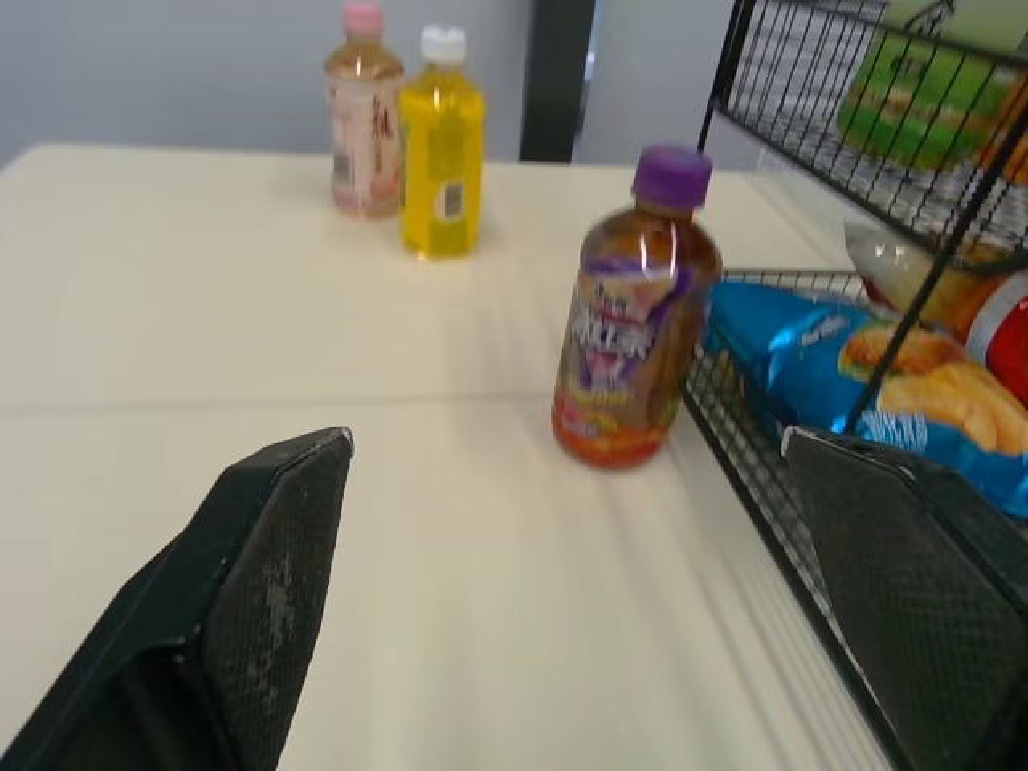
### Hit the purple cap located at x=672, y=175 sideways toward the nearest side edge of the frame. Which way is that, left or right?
right

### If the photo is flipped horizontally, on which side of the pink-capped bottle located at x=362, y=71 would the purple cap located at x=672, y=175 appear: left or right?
left

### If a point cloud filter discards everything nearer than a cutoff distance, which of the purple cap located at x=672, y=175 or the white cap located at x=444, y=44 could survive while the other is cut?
the white cap

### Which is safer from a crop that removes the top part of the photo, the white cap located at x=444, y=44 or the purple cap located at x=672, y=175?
the purple cap

